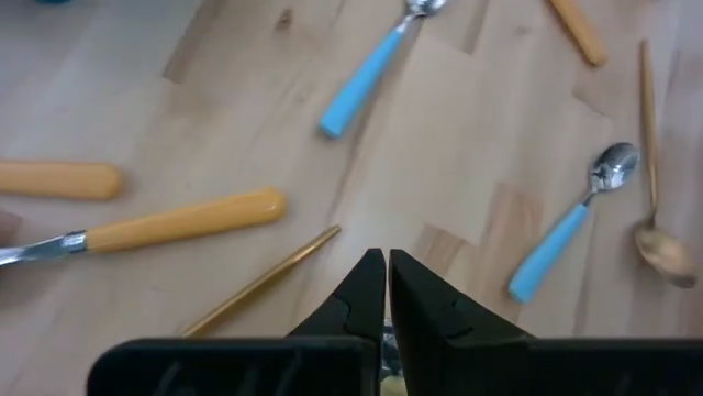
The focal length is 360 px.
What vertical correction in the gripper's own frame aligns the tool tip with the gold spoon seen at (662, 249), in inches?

down 2.4

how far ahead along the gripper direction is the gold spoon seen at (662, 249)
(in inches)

5.0

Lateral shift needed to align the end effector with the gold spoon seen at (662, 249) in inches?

right 8.1

